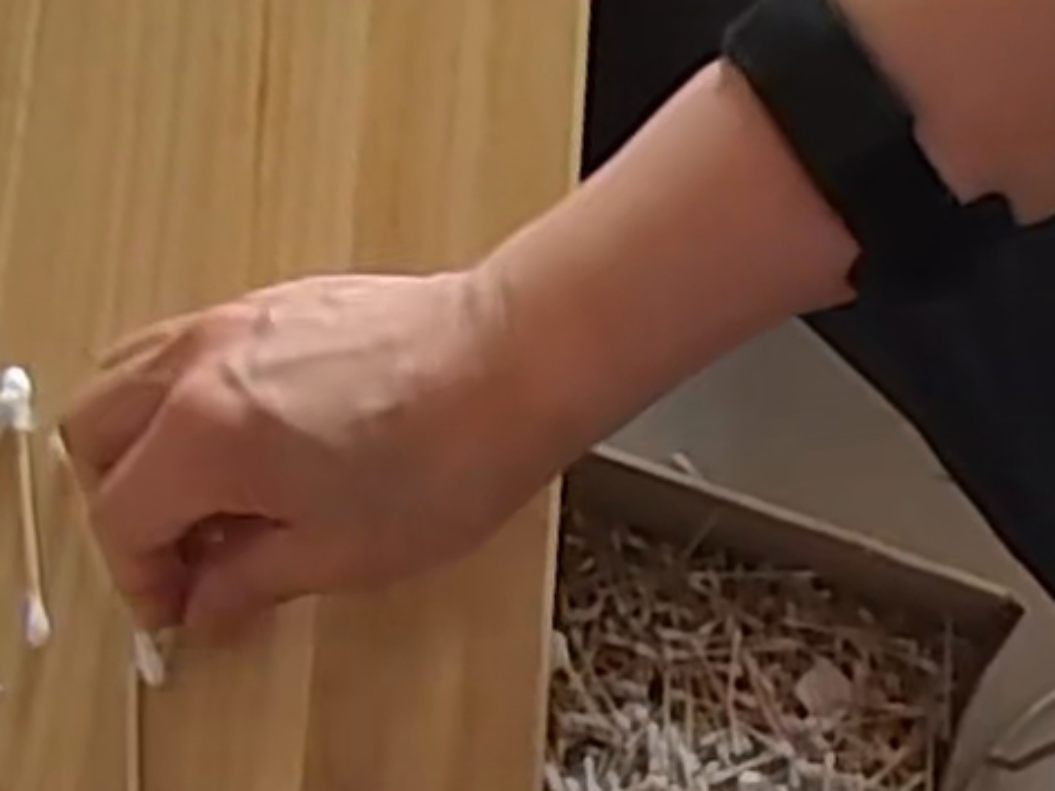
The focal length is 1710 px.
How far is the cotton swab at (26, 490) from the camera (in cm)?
44.5
